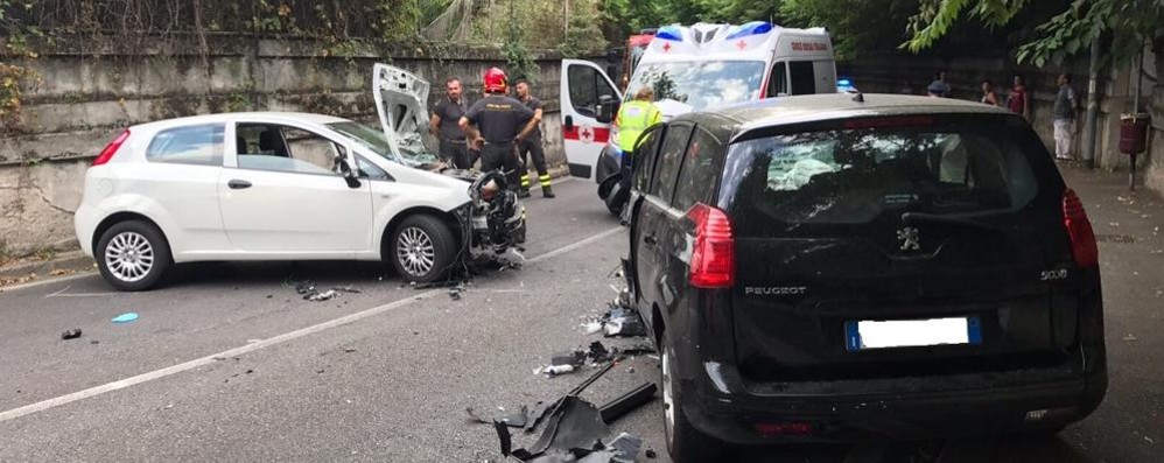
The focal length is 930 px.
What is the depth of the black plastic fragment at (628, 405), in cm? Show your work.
Edges: (601, 417), (657, 386)
True span ≈ 34.5 cm
Apparent span = √((657 − 601)² + (417 − 386)²) = 64 px
Distance from the camera = focal length × true span ÷ apparent span = 930 × 34.5 ÷ 64 = 501.3 cm
